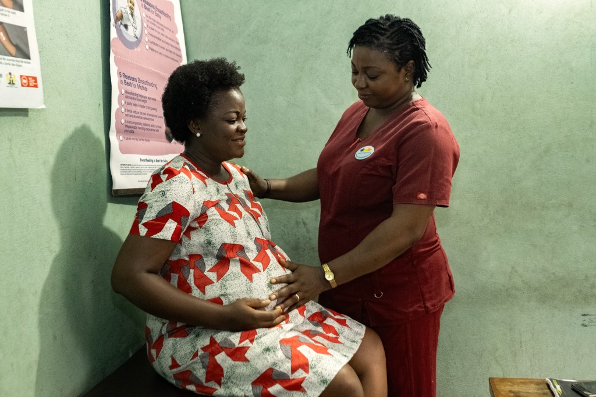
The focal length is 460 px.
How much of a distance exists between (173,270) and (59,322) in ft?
1.35

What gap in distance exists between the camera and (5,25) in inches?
46.3

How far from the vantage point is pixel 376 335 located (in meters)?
1.63

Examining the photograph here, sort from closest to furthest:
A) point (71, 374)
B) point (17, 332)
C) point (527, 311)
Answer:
point (17, 332), point (71, 374), point (527, 311)

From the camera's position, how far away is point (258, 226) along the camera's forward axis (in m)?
1.53

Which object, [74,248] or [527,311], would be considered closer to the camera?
[74,248]

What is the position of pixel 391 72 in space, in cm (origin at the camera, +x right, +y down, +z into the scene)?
(32, -43, 156)

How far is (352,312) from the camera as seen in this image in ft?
5.68

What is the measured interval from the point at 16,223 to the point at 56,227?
0.50 ft

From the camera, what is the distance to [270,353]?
1.26m

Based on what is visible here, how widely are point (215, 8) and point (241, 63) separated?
30cm

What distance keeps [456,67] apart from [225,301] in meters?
1.51

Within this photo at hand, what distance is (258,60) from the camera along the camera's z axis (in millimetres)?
2264

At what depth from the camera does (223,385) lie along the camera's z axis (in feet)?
4.14

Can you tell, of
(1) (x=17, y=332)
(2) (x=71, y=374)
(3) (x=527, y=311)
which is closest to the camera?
(1) (x=17, y=332)

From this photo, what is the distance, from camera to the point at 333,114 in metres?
2.23

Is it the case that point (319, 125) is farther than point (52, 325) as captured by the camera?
Yes

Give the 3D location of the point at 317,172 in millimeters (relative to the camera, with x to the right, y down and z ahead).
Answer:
(80, -106, 1864)

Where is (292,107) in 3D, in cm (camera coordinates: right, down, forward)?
(-3, -45, 226)

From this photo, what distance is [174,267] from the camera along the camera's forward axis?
4.42ft

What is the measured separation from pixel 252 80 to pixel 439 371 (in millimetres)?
1696

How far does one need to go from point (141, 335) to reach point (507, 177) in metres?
1.76
